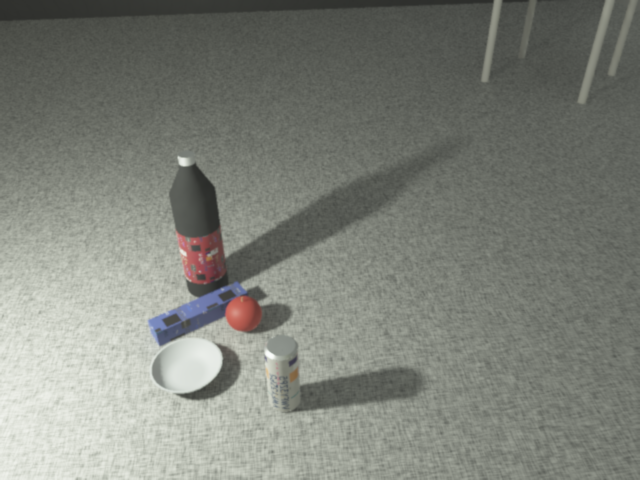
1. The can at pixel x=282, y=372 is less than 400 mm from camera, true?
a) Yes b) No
b) No
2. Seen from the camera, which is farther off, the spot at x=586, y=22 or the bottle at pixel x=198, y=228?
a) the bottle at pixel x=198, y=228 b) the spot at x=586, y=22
b) the spot at x=586, y=22
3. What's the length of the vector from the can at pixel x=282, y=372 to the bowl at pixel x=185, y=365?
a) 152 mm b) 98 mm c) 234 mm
c) 234 mm
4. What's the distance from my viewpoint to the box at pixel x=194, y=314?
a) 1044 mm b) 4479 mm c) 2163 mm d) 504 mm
a) 1044 mm
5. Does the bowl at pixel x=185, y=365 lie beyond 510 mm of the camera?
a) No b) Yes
b) Yes
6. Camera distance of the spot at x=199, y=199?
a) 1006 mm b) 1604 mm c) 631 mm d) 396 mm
a) 1006 mm
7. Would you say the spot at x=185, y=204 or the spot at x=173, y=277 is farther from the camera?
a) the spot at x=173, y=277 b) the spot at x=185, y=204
a) the spot at x=173, y=277
